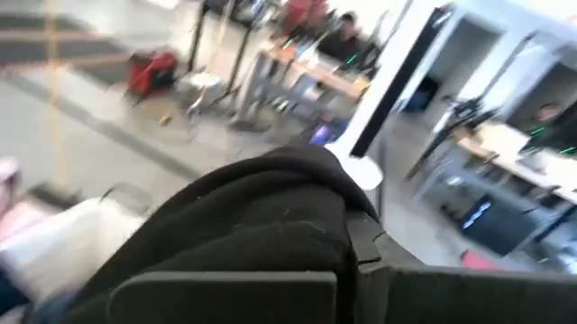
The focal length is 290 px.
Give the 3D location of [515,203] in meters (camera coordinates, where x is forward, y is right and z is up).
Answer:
(2.752, 2.127, -0.385)

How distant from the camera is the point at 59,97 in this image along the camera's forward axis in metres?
2.296

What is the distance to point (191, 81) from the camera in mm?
3131

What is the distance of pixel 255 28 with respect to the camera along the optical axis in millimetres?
2954

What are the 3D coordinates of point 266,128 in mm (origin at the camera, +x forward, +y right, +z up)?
(3246, -287, 393)

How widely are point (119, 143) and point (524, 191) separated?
366.0 centimetres

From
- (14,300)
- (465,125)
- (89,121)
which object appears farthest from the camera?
(465,125)

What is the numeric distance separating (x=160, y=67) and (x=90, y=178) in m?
1.375

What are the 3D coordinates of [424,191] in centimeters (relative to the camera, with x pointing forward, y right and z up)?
(320.4, 145.4, -30.5)

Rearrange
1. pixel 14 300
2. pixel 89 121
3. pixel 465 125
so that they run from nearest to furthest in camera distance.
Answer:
pixel 14 300 < pixel 89 121 < pixel 465 125

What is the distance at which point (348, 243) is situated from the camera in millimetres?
71

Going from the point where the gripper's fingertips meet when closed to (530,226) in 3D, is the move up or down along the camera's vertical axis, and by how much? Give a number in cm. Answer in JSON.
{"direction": "down", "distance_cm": 54.5}

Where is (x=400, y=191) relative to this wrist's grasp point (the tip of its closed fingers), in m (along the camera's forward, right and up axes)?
(3.098, 1.184, -0.287)

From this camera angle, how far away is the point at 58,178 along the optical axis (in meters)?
1.687

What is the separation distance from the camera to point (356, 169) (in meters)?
1.795

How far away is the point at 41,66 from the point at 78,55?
426mm

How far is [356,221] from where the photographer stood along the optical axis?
8.4cm

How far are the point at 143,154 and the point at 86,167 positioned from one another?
0.384 metres

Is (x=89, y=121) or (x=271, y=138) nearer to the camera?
(x=89, y=121)

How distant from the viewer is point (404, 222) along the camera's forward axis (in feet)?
8.930

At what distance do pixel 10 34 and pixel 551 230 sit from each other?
538.5 cm

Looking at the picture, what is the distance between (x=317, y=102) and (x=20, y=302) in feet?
8.934

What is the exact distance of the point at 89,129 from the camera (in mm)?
2131

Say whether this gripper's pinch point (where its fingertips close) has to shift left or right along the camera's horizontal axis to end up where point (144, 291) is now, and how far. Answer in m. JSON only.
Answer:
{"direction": "left", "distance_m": 0.028}

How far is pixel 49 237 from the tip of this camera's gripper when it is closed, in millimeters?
373

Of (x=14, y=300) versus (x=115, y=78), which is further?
(x=115, y=78)
